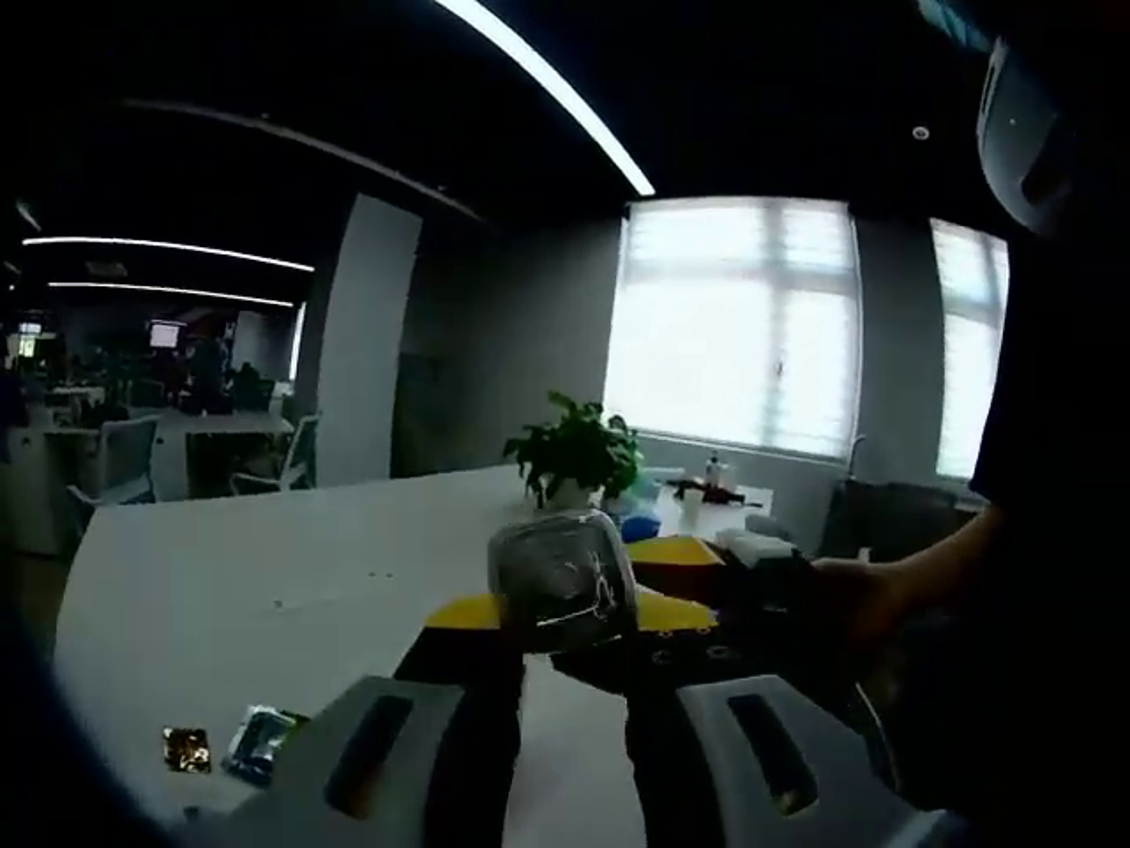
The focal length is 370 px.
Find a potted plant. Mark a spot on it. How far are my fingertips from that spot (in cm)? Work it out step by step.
Where the fingertips would meet: pixel (564, 568), depth: about 12.4 cm
Potted plant: pixel (578, 454), depth: about 104.7 cm
Ahead = object depth - fingertip depth = 104.7 - 12.4 = 92.3 cm
Right of the fingertips: about 1.9 cm
Down from the fingertips: about 3.6 cm
Distance = sqrt(ahead^2 + right^2 + down^2) = sqrt(92.3^2 + 1.9^2 + 3.6^2) = 92.4 cm
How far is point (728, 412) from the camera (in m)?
2.290
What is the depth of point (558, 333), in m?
2.850
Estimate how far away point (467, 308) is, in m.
3.300
